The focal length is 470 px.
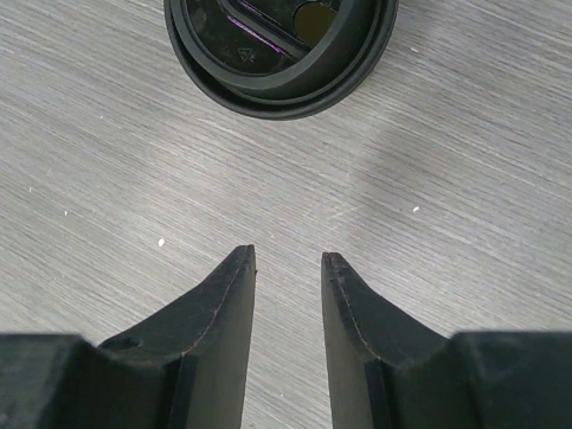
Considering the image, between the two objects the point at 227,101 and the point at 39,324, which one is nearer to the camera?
the point at 227,101

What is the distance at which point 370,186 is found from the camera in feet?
0.912

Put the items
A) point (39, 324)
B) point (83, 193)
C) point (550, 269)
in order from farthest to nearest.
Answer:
point (39, 324), point (83, 193), point (550, 269)

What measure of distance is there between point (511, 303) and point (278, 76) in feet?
0.654

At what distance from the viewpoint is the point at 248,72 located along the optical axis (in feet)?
0.533

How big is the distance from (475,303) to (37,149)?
320 mm

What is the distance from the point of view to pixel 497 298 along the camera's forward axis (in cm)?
26.8

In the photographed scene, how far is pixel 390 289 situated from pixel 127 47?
0.233m

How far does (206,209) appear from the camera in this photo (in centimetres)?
31.1

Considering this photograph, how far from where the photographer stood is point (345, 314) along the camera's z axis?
91mm

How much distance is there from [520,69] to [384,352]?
0.753ft

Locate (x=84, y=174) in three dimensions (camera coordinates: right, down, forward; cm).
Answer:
(-14.4, -2.9, 33.4)

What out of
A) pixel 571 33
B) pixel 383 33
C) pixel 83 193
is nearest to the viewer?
pixel 383 33

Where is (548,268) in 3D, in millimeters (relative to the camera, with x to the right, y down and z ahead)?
(148, 30, 258)

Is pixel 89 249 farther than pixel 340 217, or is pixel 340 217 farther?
pixel 89 249

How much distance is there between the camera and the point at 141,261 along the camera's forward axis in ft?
1.092

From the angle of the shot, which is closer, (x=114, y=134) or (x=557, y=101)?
(x=557, y=101)

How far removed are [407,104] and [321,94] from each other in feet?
0.365

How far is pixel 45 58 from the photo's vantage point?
0.326m

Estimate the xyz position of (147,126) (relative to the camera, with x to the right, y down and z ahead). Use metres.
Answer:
(-0.093, -0.060, 0.313)

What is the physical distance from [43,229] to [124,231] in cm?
7.2

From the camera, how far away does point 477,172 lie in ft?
0.851

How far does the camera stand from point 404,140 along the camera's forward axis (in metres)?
0.268
